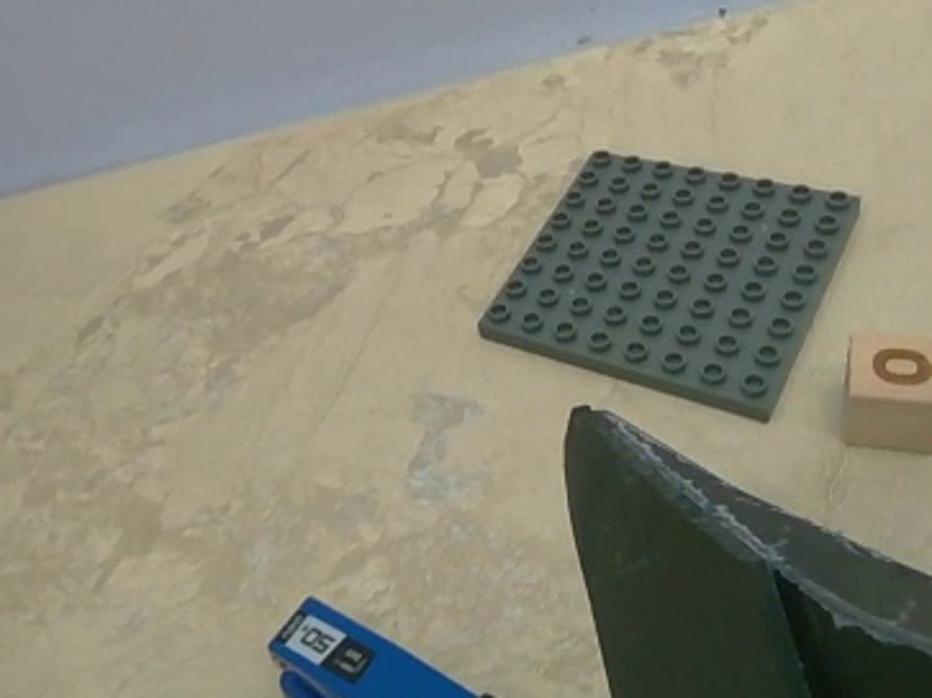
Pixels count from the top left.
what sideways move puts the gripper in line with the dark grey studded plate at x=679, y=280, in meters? right: 0.163 meters
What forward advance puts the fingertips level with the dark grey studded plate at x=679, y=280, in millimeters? 205 millimeters
